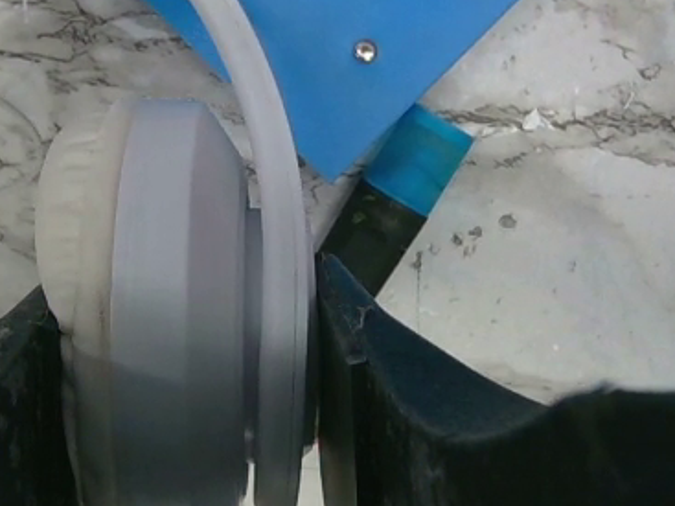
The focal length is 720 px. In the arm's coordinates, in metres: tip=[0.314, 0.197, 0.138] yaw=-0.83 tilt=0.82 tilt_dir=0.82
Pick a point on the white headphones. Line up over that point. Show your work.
White headphones: pixel (179, 295)
Spot straight below the gripper: (216, 270)
Offset right in the picture ≈ 0.001 m
Offset up in the picture ≈ 0.006 m (measured in the arm's xy plane; from this camera angle, the point appears below the landing spot)
Picture right, in the arm's axes = (cos(yaw), sin(yaw)) = (cos(-0.83), sin(-0.83)) = (0.675, -0.738)
Picture up, in the arm's axes = (-sin(yaw), cos(yaw)) = (0.738, 0.675)
Move = offset right · picture right + offset up · picture up = 0.001 · (0.675, -0.738) + 0.006 · (0.738, 0.675) = (0.005, 0.003) m
New position = tip + move = (0.314, 0.197) + (0.005, 0.003) = (0.319, 0.200) m
Distance to move = √(0.005² + 0.003²) = 0.006 m
Already lined up (within 0.02 m)? 0.006 < 0.02, so yes
